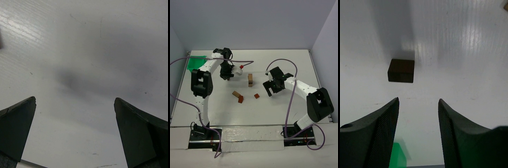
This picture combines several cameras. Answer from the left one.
further back: the point at (160, 23) or the point at (155, 112) - the point at (155, 112)
the point at (7, 113) distance from viewpoint - 9.4 centimeters
distant one of the point at (106, 55), the point at (103, 135) - the point at (103, 135)
3D distance between the point at (103, 135) and the point at (155, 112) - 9.4 centimeters
measured depth of the point at (164, 69) - 18.4 centimeters
depth of the point at (62, 99) - 20.5 centimeters
